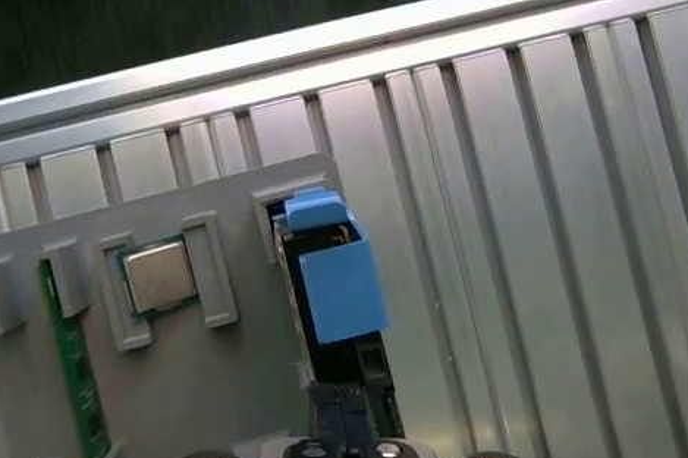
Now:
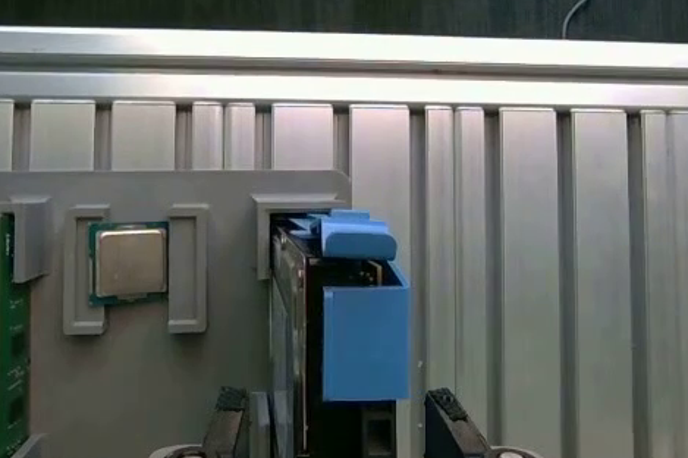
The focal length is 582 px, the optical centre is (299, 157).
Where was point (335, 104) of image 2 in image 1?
[304, 94]
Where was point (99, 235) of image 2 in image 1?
[126, 260]
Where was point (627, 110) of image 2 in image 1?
[569, 33]
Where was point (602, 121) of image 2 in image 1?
[548, 48]
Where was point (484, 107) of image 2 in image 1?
[438, 63]
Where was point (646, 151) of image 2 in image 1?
[596, 65]
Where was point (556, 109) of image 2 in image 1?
[504, 47]
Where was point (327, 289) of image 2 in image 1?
[301, 257]
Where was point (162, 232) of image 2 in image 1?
[180, 244]
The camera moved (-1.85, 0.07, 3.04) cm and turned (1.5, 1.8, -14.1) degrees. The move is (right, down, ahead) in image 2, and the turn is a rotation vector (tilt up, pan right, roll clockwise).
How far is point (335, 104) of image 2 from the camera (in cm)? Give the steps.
Match in image 1: (304, 94)
Lens distortion: small
Corrected for the turn = (304, 94) rotated by (-1.5, -1.8, 14.1) degrees = (299, 110)
Parallax in x = 299 - 335 = -36 px
Pixels from centre = 299 - 299 = 0 px
Depth = (focal length * move right - pixels from centre * move ahead) / parallax = (582 * (-1.85) - 0 * 3.04) / (-36) = (-1076.7 - 0) / (-36) = -1076.7 / (-36) = 29.9 cm
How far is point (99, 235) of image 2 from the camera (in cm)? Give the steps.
Match in image 1: (126, 260)
Lens distortion: small
Corrected for the turn = (126, 260) rotated by (-1.5, -1.8, 14.1) degrees = (83, 229)
Parallax in x = 83 - 99 = -16 px
Pixels from centre = 83 - 299 = -216 px
Depth = (focal length * move right - pixels from centre * move ahead) / parallax = (582 * (-1.85) - (-216) * 3.04) / (-16) = (-1076.7 - (-656.64)) / (-16) = -420.06 / (-16) = 26.3 cm
